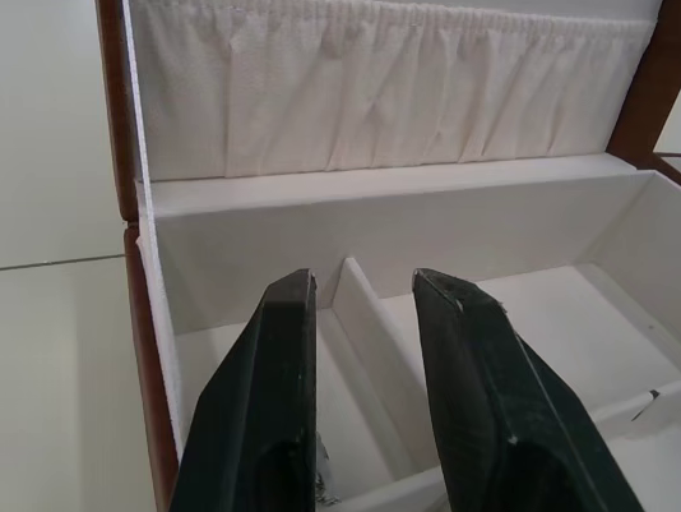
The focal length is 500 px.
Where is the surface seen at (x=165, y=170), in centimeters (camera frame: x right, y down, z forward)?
(-5.8, -2.8, 16.4)

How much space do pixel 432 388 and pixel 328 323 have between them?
103 mm

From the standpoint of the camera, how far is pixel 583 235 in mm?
230

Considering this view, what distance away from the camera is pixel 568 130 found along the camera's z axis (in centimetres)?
23.2

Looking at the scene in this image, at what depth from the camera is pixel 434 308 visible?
8.8 centimetres

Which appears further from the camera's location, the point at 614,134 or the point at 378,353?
the point at 614,134

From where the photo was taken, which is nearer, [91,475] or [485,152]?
[91,475]

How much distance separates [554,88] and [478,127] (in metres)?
0.039

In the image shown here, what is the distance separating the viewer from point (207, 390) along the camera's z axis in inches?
2.66

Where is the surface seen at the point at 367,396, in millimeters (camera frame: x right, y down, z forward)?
(9, 47, 173)

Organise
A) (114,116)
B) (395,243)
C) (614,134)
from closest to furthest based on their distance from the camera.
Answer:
(114,116) < (395,243) < (614,134)

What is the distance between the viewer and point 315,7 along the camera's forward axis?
0.153m

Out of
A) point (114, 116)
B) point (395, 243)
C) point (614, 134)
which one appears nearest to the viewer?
point (114, 116)

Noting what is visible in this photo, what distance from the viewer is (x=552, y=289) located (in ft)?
0.757

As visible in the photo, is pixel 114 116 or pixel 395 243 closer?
pixel 114 116

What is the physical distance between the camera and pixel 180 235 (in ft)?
0.467

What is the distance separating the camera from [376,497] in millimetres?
110

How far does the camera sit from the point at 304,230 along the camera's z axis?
6.16 inches

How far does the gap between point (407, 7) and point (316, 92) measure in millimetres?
42

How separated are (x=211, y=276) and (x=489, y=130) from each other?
131 mm

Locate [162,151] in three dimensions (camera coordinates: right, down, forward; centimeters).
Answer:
(-5.7, -3.4, 16.0)

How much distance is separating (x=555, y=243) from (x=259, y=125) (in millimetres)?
139

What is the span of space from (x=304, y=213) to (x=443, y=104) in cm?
8.1
